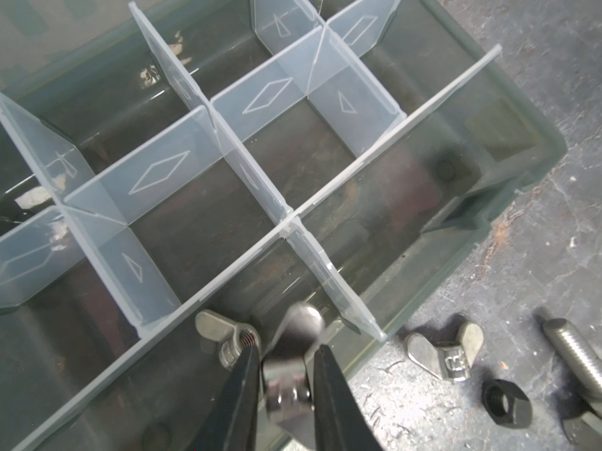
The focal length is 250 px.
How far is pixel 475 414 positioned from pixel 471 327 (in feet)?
0.164

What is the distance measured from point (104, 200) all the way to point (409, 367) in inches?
7.59

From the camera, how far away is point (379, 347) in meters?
0.114

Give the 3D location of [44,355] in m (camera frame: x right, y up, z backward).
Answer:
(-0.145, -0.069, -0.135)

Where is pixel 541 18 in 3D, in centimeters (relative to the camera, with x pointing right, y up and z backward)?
(21.1, 17.2, -23.2)

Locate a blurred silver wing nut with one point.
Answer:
(288, 375)

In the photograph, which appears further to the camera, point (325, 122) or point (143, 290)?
point (325, 122)

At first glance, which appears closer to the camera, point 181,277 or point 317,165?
point 181,277

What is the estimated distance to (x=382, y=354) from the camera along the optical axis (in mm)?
164

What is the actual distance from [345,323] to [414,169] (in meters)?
0.111

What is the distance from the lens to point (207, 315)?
135 mm

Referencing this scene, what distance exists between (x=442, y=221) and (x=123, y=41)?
0.210m

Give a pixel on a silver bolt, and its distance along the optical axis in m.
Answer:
[583,363], 0.168 m

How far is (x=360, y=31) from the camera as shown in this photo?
158mm

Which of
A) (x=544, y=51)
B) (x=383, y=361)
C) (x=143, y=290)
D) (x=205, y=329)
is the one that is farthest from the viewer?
(x=544, y=51)

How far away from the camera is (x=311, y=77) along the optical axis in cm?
16.0

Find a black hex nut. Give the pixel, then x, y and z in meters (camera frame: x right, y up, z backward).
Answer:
(506, 402), at (0.117, -0.095, -0.155)

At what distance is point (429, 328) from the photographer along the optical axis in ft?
0.563

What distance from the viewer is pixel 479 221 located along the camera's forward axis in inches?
5.34

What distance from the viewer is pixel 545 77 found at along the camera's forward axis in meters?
0.221
